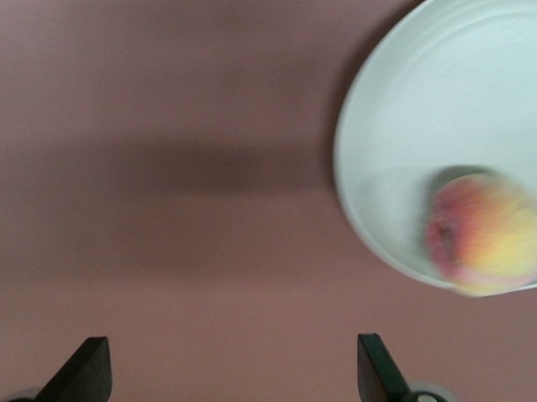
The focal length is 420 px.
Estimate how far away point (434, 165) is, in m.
0.305
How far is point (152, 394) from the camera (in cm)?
46.3
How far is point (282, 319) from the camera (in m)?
0.391
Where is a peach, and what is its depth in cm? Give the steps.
Location: (489, 232)
Endpoints: (468, 174), (507, 290)
Apparent size = √((507 − 468)² + (290 − 174)²) = 122 px
Physical size ≈ 7.9 cm
Distance = focal length × physical size ÷ apparent size = 420 × 7.9 ÷ 122 = 27.2 cm
